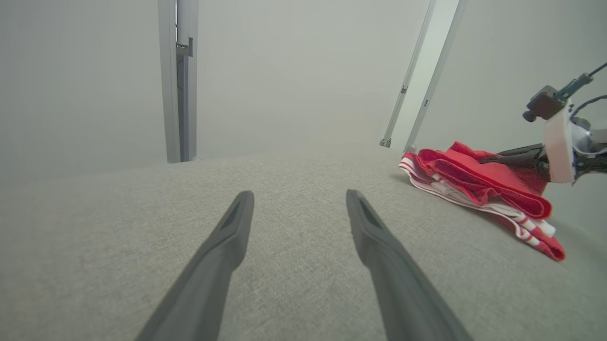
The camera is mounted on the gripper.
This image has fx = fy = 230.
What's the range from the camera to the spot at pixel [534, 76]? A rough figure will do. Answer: 28 inches
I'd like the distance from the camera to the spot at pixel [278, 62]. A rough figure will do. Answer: 24 inches
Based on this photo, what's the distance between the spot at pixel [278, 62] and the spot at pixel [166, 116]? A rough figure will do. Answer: 12 inches
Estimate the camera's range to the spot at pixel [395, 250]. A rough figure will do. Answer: 3 inches
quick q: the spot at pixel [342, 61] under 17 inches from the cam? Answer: no
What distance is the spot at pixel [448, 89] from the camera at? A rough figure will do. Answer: 36 inches
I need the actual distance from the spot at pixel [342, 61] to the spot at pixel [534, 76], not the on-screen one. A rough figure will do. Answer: 24 inches
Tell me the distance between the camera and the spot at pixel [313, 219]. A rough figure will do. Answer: 8 inches
